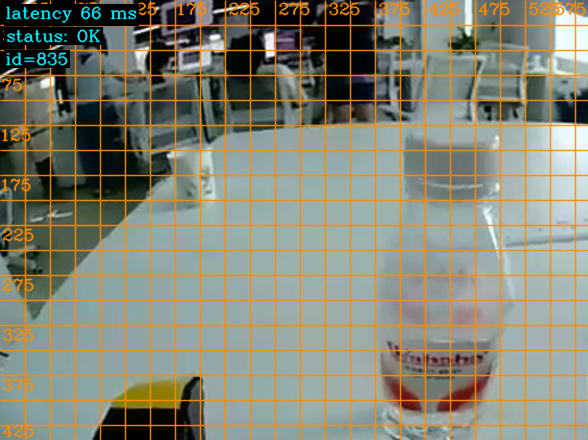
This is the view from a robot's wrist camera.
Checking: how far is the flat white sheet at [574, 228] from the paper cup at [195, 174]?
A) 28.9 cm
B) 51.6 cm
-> B
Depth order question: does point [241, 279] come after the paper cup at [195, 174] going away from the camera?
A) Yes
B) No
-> B
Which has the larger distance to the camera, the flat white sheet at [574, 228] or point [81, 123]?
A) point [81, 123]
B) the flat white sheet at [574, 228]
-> A
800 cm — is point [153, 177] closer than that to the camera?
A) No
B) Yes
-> B
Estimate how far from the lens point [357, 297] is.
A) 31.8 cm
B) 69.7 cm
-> A
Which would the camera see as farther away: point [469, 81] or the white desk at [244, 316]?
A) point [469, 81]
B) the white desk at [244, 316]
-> A
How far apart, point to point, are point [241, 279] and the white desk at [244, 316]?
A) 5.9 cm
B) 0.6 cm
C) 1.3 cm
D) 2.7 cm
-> A
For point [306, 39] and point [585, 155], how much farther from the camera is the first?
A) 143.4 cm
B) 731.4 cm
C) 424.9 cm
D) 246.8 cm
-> D
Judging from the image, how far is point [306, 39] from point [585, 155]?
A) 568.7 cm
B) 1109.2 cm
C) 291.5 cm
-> C
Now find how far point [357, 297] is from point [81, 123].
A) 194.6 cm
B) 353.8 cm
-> B
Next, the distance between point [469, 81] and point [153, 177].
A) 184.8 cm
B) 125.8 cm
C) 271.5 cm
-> C
